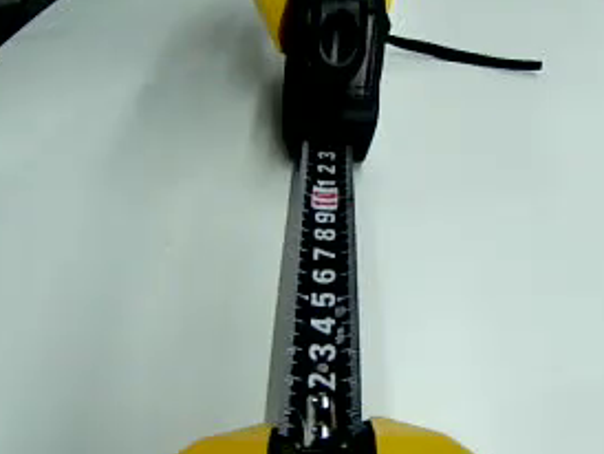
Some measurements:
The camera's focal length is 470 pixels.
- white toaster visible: NO
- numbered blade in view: YES
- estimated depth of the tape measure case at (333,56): 19 cm
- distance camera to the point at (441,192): 21 cm
